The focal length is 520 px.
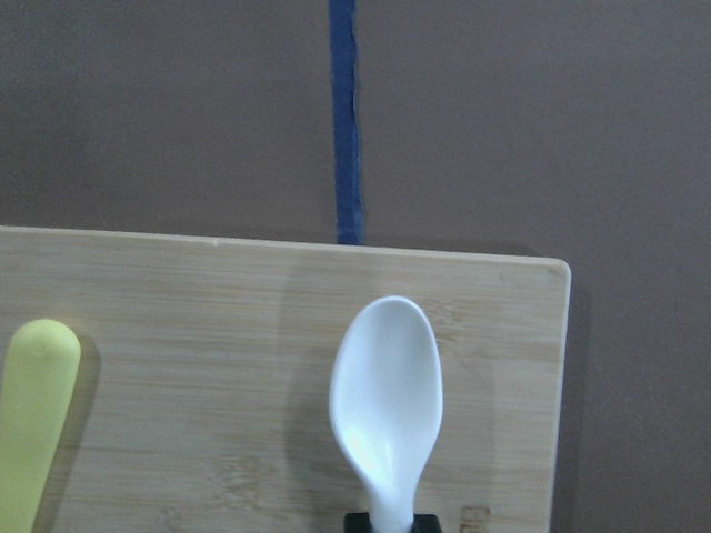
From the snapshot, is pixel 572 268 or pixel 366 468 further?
pixel 572 268

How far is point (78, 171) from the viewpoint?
0.612ft

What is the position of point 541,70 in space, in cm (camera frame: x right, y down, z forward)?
(6.7, -7.2, 18.6)

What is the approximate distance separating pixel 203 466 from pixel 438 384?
84 mm

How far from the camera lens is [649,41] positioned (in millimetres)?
186

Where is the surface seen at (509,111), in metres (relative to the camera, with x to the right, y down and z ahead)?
(0.055, -0.057, 0.187)

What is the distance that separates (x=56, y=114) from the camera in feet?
0.610

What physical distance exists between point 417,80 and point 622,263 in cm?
10.0

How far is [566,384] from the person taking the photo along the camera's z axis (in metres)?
0.189

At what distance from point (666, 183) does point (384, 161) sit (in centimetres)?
10.2

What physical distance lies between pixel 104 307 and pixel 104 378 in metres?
0.024

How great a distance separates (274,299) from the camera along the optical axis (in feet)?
0.568

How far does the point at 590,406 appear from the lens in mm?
189

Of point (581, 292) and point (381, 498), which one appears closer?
point (381, 498)

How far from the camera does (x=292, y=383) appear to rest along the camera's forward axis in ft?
0.571

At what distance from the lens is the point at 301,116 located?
18.6 centimetres

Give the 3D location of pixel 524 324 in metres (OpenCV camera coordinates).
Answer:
(0.057, 0.019, 0.174)

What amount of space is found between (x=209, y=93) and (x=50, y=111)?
58 mm

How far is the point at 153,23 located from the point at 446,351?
156mm

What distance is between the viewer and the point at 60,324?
168 mm

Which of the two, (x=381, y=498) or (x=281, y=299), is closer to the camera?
(x=381, y=498)
